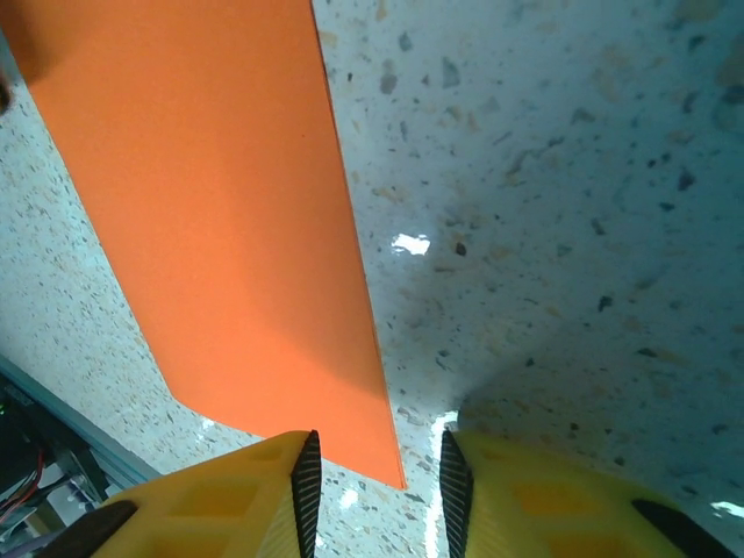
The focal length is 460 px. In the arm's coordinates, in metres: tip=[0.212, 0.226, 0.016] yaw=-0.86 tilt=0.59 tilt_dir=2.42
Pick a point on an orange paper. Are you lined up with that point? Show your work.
Orange paper: pixel (187, 113)
Spot straight below the gripper: (406, 419)
Offset right in the picture ≈ -0.053 m
Offset up in the picture ≈ 0.060 m
Picture right, in the arm's axes = (cos(yaw), sin(yaw)) = (cos(-0.86), sin(-0.86)) = (0.652, -0.758)
Picture up, in the arm's axes = (-sin(yaw), cos(yaw)) = (0.758, 0.652)
Move = offset right × picture right + offset up × picture up = -0.053 × (0.652, -0.758) + 0.060 × (0.758, 0.652) = (0.011, 0.079) m
New position = tip + move = (0.212, 0.226) + (0.011, 0.079) = (0.223, 0.305) m
Distance to move = √(0.011² + 0.079²) = 0.080 m
Lined up (within 0.02 m)? 0.080 ≥ 0.02, so no
